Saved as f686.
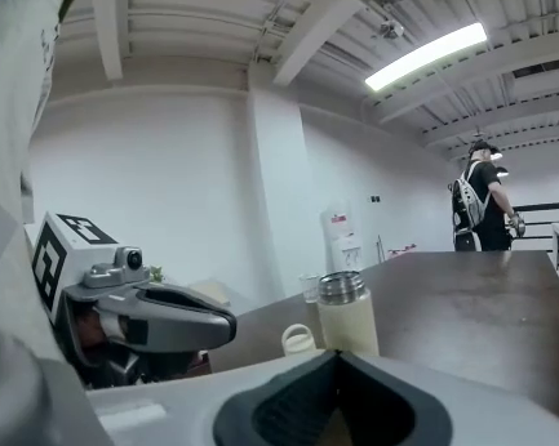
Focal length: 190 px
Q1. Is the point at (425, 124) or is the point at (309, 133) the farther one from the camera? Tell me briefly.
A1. The point at (425, 124) sits farther back.

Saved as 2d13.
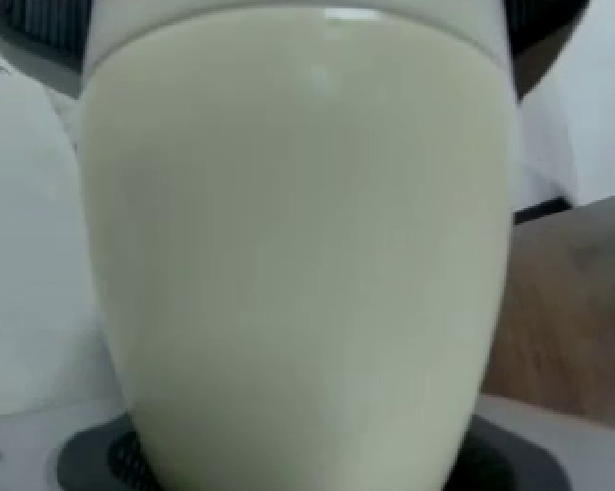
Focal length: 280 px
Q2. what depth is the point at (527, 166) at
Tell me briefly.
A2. Estimated at 118 cm.

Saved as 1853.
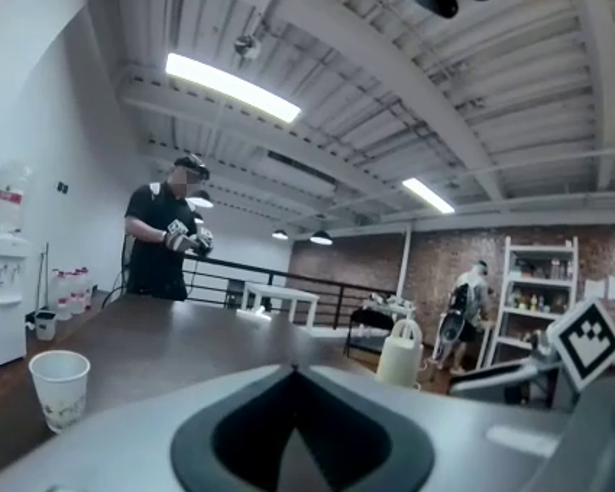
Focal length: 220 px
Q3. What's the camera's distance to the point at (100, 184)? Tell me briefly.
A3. Somewhere near 194 cm.

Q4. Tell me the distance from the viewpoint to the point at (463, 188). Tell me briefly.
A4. It's about 303 cm away.

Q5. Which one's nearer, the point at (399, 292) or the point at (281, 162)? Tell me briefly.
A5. That would be the point at (281, 162).

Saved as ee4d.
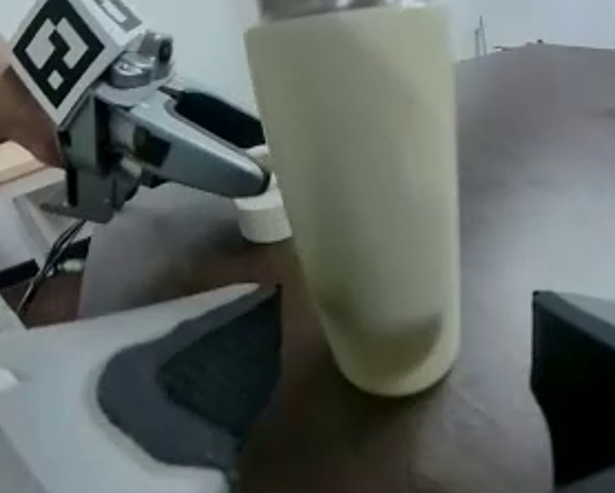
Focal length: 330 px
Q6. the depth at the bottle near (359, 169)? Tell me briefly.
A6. 7 cm, roughly.

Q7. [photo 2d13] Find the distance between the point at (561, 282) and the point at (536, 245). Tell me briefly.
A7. Around 8 cm.

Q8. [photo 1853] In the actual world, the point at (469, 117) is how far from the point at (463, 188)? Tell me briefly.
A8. The distance is about 157 cm.

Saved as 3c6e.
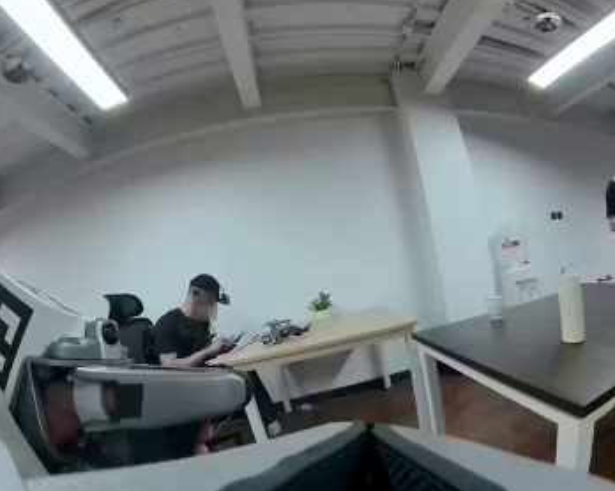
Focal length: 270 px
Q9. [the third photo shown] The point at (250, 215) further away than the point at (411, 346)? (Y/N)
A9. Y

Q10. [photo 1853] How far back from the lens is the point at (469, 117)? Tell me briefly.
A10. Its depth is about 176 cm.

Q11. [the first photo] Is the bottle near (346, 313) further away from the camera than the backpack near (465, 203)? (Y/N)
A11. N

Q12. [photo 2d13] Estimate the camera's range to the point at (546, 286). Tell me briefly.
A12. Maybe 27 cm.

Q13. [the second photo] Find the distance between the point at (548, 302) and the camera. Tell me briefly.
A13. Estimated at 25 cm.

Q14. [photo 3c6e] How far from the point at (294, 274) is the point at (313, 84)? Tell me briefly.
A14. Close to 160 cm.

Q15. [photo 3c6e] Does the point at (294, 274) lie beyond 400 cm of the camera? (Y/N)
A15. N

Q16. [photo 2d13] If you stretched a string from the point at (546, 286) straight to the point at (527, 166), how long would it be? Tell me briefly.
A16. 131 cm

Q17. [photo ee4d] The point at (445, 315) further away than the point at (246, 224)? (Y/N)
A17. N

